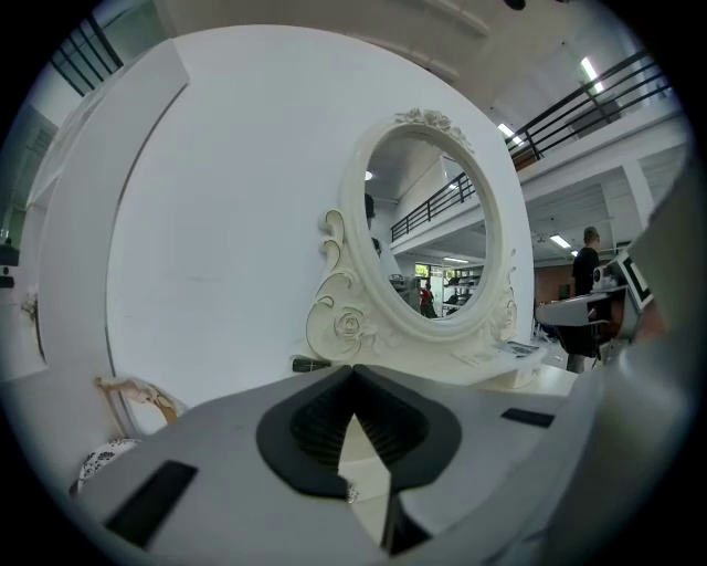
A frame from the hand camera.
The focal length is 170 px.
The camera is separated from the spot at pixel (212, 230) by 30 centimetres.
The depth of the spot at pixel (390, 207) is 38 centimetres.
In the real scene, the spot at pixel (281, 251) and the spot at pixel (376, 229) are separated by 21 centimetres, point to point.
